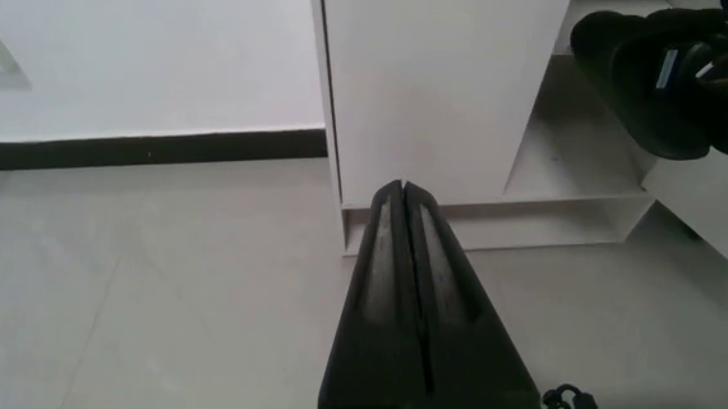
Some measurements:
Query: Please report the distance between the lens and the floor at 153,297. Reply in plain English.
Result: The floor at 153,297 has a depth from the camera of 590 millimeters.
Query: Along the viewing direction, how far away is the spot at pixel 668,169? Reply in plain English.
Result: From the viewpoint of this photo, the spot at pixel 668,169 is 492 millimeters away.
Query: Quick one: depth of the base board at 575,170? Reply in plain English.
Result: From the viewpoint of this photo, the base board at 575,170 is 560 millimeters away.
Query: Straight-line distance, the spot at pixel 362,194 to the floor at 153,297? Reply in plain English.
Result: The estimated distance from the floor at 153,297 to the spot at pixel 362,194 is 340 millimeters.
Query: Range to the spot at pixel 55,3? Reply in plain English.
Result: The distance from the camera to the spot at pixel 55,3 is 548 millimeters.
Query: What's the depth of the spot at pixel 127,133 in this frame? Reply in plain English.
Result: The camera sees the spot at pixel 127,133 at a depth of 697 millimeters.
